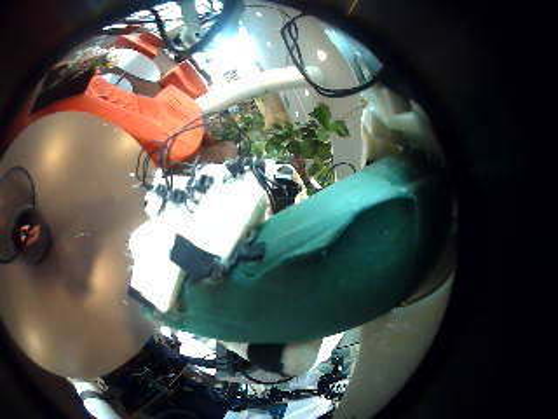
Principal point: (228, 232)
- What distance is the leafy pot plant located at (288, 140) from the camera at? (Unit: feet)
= 4.9
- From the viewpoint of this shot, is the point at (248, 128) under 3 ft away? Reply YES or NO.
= NO
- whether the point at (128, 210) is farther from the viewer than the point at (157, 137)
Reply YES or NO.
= NO
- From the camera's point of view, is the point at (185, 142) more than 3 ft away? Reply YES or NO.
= YES
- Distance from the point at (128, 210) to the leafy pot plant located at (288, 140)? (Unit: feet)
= 6.7
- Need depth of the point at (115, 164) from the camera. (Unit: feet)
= 1.2
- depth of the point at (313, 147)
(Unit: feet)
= 3.9
